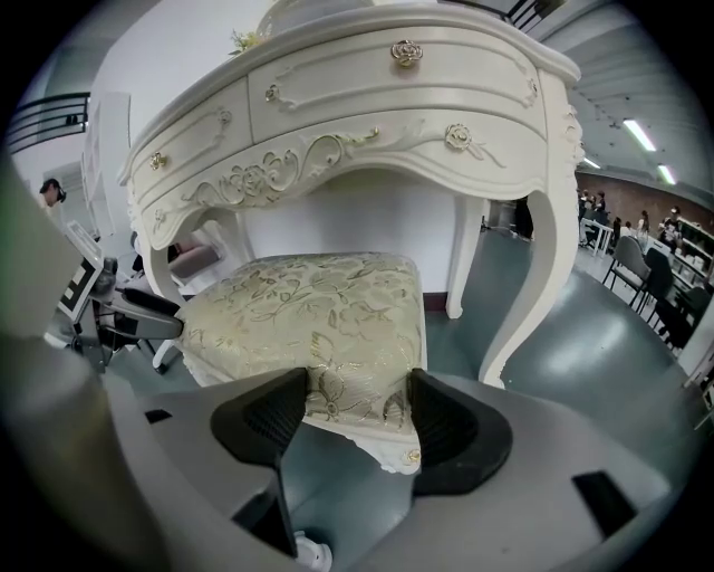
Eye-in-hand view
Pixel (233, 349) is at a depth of 10 cm.
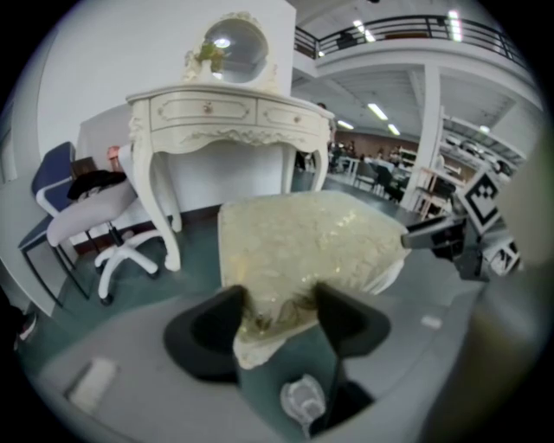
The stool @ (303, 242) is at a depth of 11 cm.
